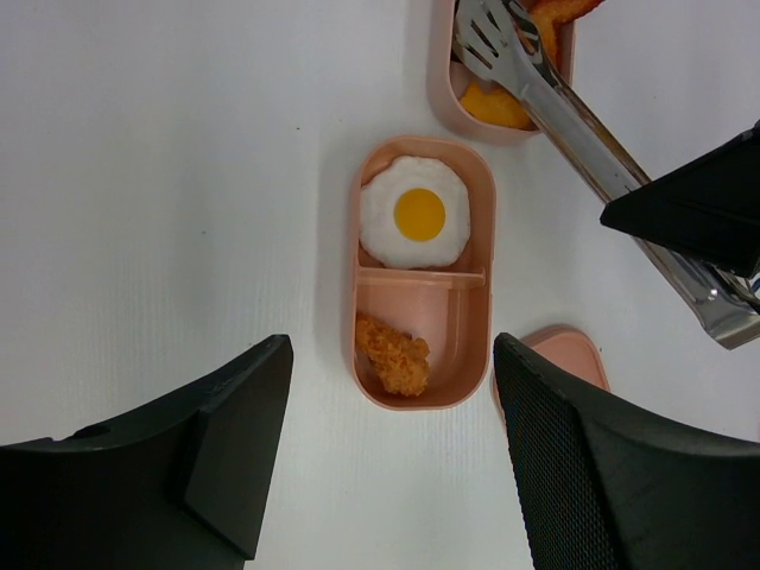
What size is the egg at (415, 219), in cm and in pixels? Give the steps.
Physical span ≈ 8.3 cm
Opposite edges: (415, 157), (415, 267)
Span in pixels = 267 − 157 = 110 px
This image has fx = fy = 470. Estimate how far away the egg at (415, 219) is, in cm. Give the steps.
Depth = focal length × physical span / span in pixels = 470 × 8.3 / 110 = 35.5 cm
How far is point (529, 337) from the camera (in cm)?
38.9
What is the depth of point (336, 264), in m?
0.35
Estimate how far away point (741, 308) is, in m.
0.23
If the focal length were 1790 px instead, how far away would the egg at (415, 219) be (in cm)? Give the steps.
Depth = focal length × physical span / span in pixels = 1790 × 8.3 / 110 = 135.1 cm
